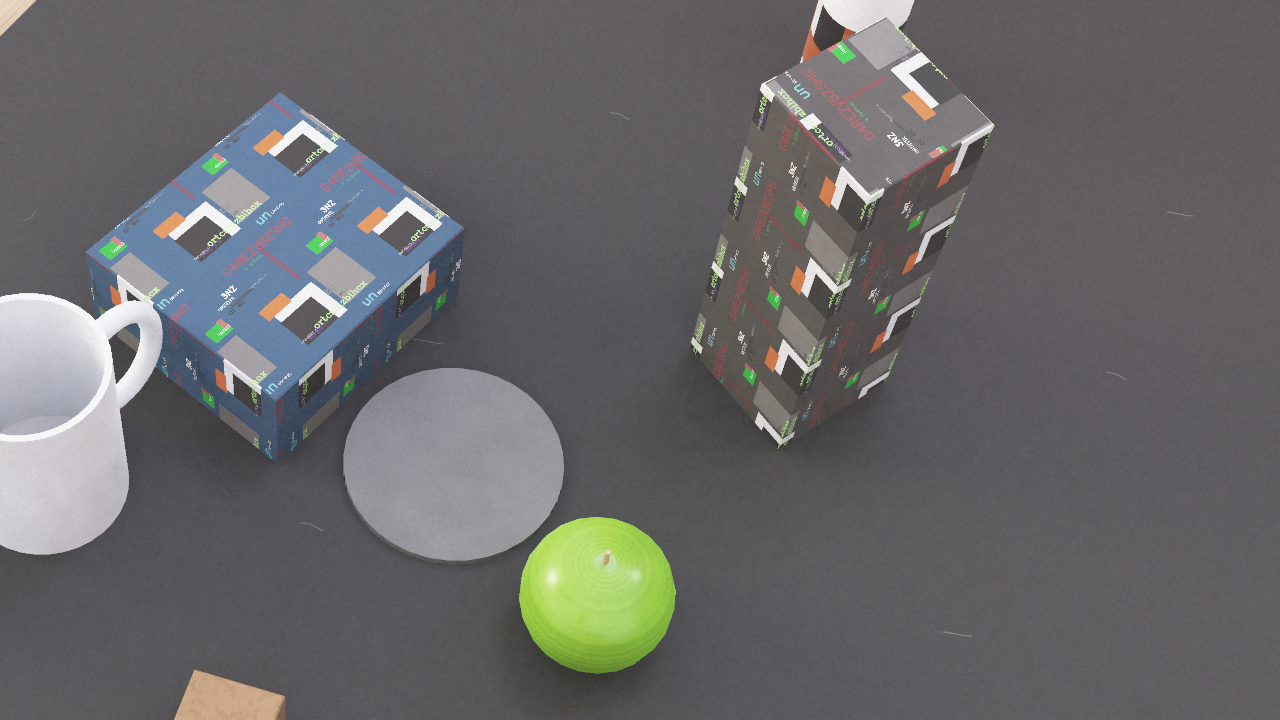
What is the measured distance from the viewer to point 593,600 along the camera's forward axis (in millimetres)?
959

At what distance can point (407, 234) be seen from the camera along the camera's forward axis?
1050mm

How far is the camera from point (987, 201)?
1.180 meters

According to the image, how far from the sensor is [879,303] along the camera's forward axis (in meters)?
1.013

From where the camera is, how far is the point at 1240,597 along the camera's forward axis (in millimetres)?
1071

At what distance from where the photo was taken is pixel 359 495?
40.77 inches

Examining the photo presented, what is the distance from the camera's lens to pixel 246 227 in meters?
1.040

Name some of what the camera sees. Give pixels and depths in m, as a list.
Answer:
- mug [46,391]: 1.018 m
- coaster [453,466]: 1.050 m

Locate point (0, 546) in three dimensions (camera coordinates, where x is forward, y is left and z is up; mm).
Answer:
(1003, 290, -85)

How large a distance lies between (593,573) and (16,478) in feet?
0.821

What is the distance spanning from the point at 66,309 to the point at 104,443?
0.060m

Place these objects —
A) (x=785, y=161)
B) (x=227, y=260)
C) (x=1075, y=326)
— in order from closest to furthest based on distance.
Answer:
(x=785, y=161) → (x=227, y=260) → (x=1075, y=326)

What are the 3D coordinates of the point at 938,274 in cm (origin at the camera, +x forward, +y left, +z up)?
(115.1, -15.5, 4.5)

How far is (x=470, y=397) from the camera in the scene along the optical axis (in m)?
1.071

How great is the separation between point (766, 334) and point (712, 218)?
0.135 metres

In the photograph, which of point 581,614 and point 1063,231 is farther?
point 1063,231

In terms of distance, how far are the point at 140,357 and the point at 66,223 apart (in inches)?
4.71

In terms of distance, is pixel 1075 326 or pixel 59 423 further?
pixel 1075 326
